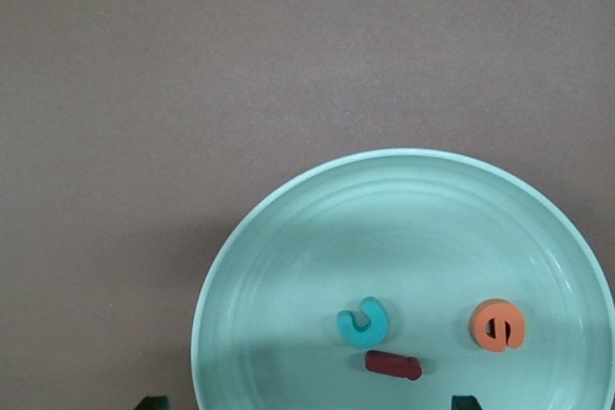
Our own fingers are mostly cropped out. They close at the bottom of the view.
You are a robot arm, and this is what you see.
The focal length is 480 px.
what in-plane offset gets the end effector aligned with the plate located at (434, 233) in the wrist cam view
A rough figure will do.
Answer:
Go 6 centimetres to the right and 5 centimetres up.
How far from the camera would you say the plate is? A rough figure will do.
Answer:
Maybe 23 centimetres.
